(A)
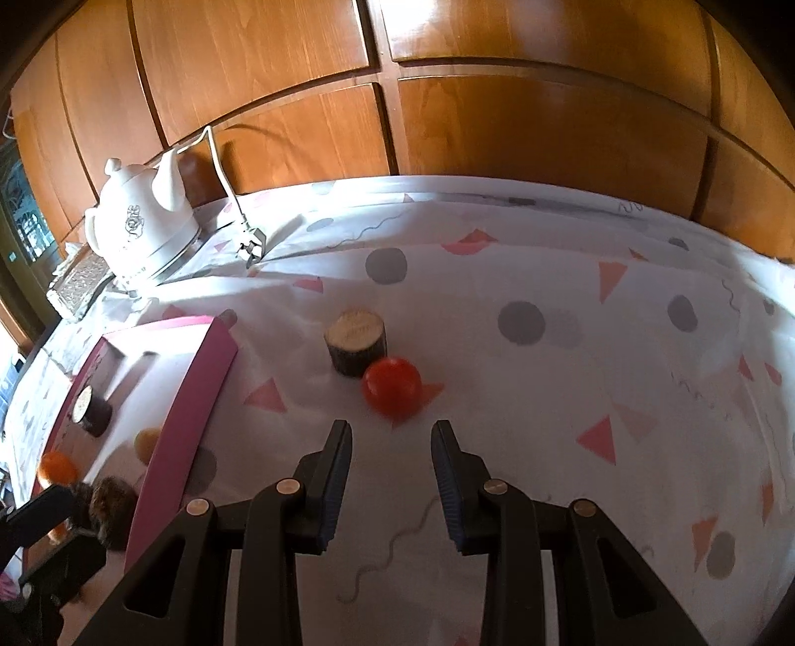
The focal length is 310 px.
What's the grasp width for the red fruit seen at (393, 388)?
2.9 cm
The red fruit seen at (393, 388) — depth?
14.3 cm
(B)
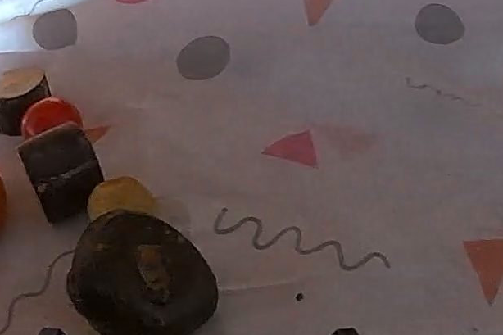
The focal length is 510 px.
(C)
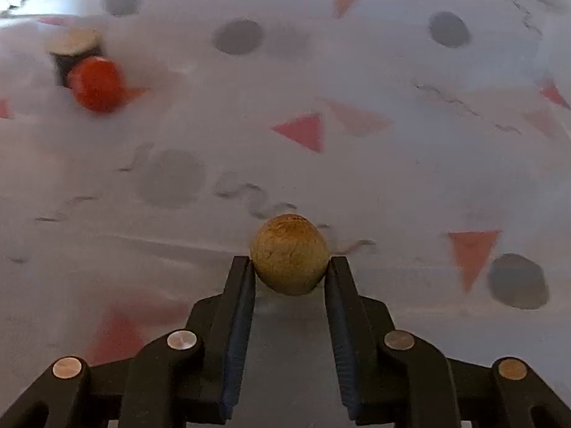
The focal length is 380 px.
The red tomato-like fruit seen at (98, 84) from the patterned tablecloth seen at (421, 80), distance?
17.9 cm
